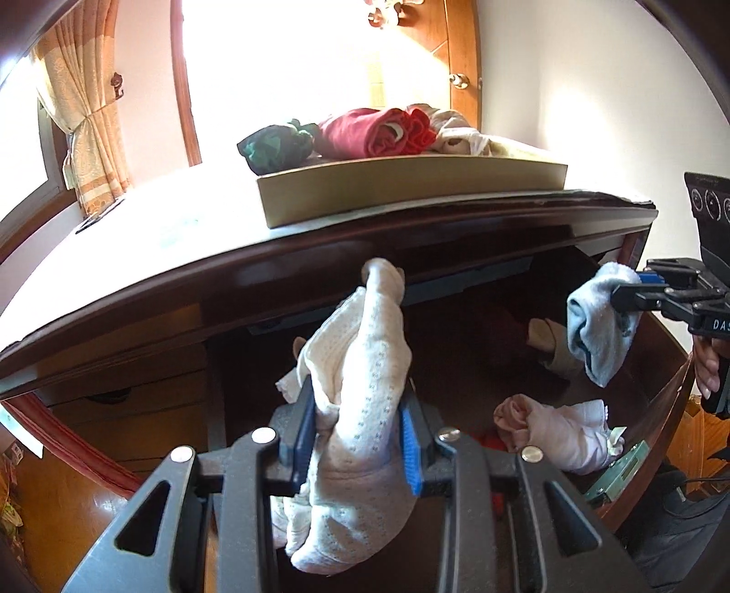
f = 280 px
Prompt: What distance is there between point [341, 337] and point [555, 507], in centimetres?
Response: 10.5 cm

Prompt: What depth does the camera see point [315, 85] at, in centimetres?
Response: 94.6 cm

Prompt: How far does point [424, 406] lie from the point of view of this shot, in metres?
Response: 0.095 m

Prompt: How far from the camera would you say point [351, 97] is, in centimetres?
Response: 107.0 cm

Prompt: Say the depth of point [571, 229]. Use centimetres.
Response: 22.5 cm

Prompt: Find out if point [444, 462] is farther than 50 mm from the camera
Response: yes

